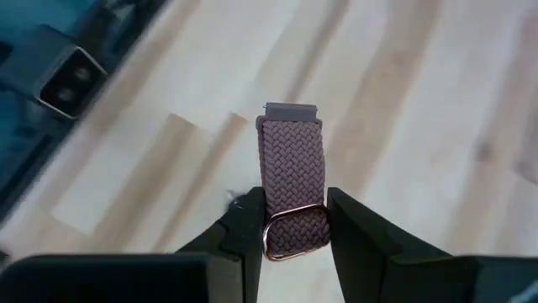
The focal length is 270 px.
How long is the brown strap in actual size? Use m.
0.052 metres
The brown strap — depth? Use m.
0.096 metres
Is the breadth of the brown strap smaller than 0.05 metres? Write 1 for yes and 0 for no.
1
